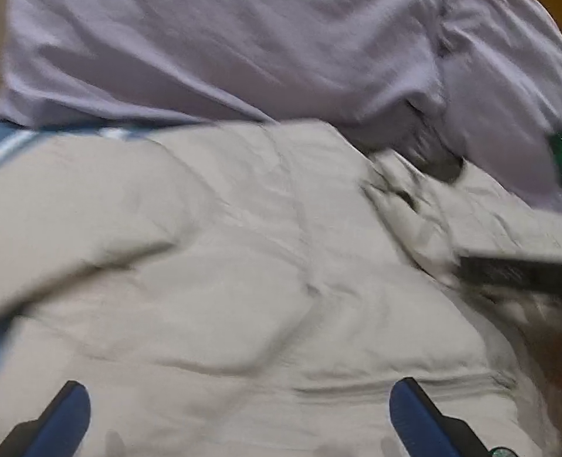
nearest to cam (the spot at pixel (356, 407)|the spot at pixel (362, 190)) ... the spot at pixel (356, 407)
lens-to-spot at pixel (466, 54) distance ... 42 centimeters
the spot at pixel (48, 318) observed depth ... 15 centimeters
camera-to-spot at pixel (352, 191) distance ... 32 centimeters
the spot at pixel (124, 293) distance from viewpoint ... 18 centimeters
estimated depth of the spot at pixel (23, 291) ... 15 centimeters
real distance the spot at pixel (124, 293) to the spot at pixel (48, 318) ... 4 centimeters
